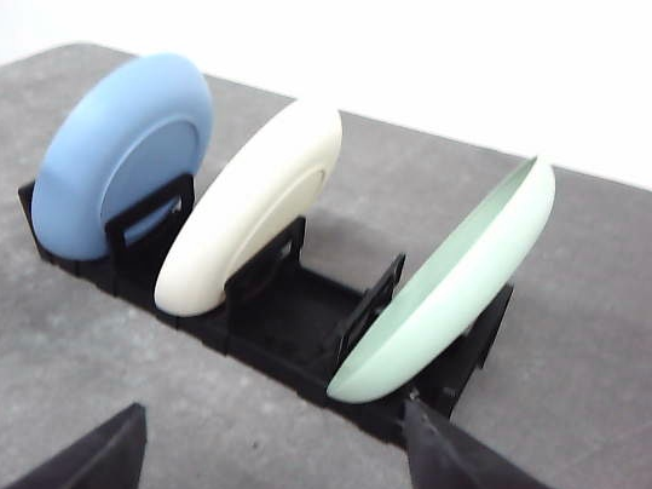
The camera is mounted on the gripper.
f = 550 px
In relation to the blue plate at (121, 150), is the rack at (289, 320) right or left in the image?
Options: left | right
right
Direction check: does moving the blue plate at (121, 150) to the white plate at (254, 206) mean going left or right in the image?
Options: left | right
right
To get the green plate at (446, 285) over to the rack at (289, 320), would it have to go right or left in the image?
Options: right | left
left
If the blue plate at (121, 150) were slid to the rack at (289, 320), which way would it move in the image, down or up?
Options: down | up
down
